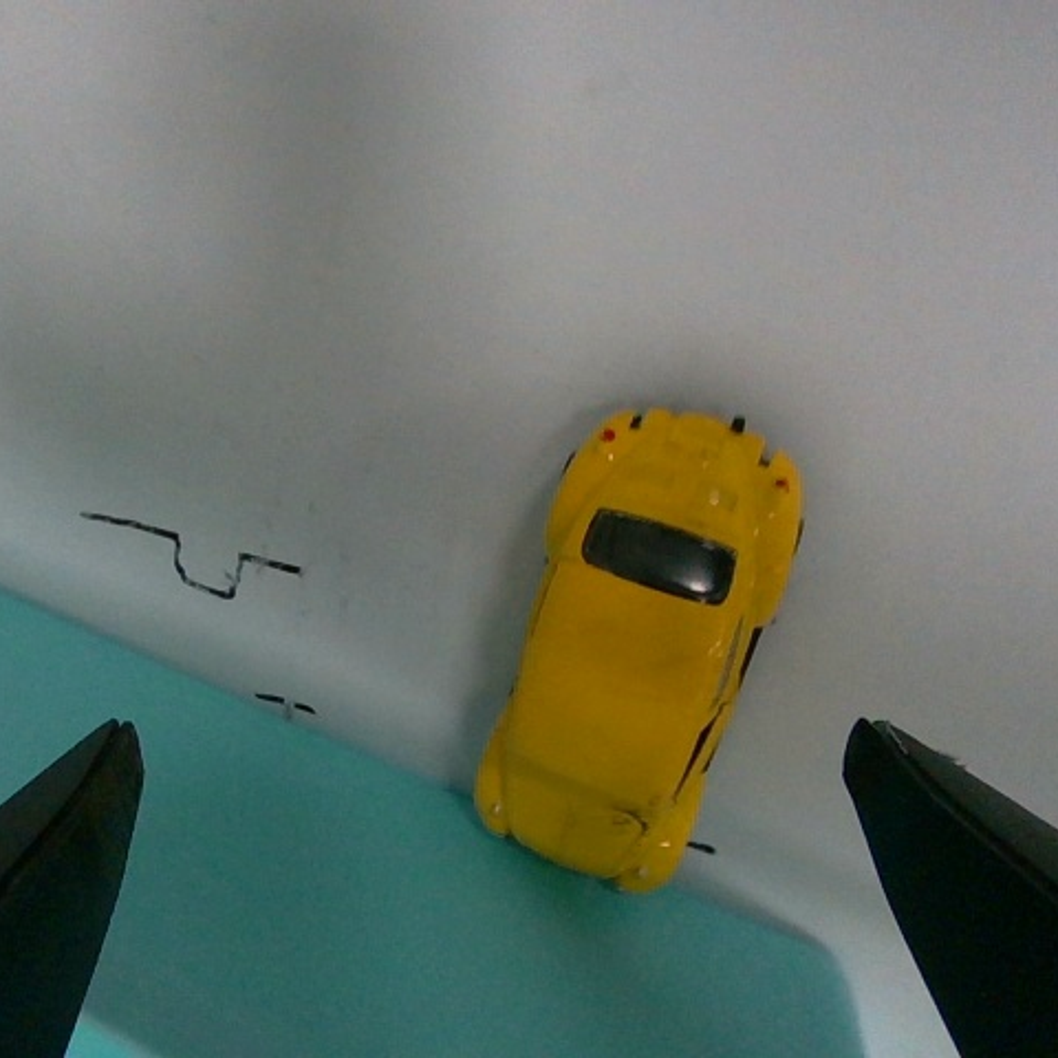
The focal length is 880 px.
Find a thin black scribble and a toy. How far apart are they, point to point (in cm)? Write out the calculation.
Thin black scribble: at (179, 567), depth ≈ 24.0 cm
Toy: at (651, 640), depth ≈ 15.3 cm
Offset in the image plane ≈ 10.4 cm
Depth offset = 24.0 - 15.3 = 8.7 cm
Total distance = sqrt(offset in the image plane^2 + depth offset^2) = sqrt(10.4^2 + 8.7^2) = 13.6 cm
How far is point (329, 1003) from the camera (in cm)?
15.3
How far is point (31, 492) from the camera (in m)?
0.25
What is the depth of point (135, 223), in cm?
21.3
